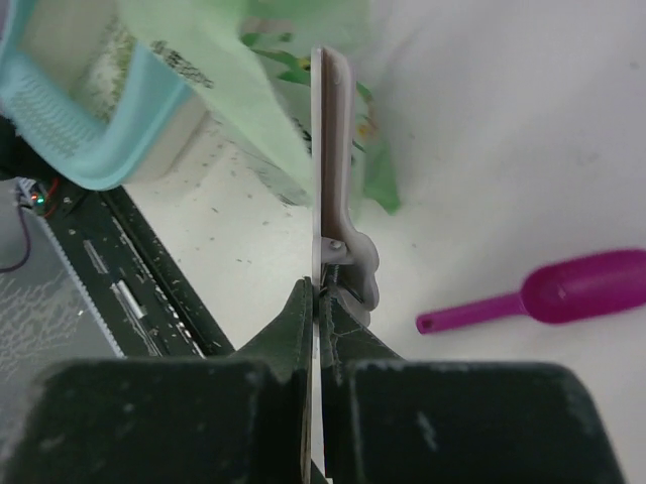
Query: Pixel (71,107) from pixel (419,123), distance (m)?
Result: roughly 0.479 m
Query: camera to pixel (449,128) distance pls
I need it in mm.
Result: roughly 461 mm
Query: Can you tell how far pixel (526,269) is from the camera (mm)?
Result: roughly 424 mm
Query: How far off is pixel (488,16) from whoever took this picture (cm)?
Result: roughly 45.5 cm
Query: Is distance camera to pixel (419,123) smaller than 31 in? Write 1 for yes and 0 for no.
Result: 1
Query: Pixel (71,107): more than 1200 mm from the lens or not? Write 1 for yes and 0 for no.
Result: 0
